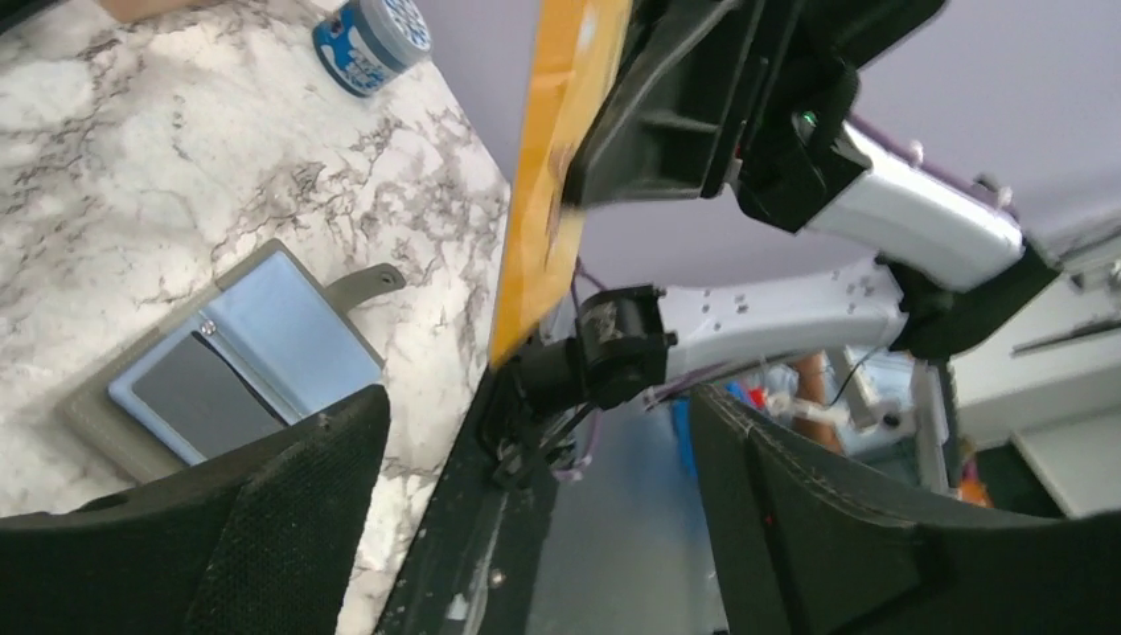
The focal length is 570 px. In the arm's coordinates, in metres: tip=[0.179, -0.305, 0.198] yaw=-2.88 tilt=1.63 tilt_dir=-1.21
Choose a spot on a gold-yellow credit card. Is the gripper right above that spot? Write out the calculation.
Gold-yellow credit card: pixel (562, 105)
Going straight down, the gripper lands at: (121, 560)
Offset right in the picture ~ -0.054 m, after correcting for the viewing angle (in raw pixels, the point is right of the landing spot)
Offset up in the picture ~ 0.023 m
Picture right, in the arm's axes = (cos(yaw), sin(yaw)) = (cos(-2.88), sin(-2.88)) = (-0.966, -0.259)
Picture up, in the arm's axes = (-sin(yaw), cos(yaw)) = (0.259, -0.966)
Move = offset right * picture right + offset up * picture up = -0.054 * (-0.966, -0.259) + 0.023 * (0.259, -0.966) = (0.058, -0.008) m
New position = tip + move = (0.179, -0.305) + (0.058, -0.008) = (0.237, -0.313) m
Distance to move = sqrt(0.058**2 + (-0.008)**2) = 0.059 m
Lined up (within 0.02 m)? 0.059 >= 0.02, so no
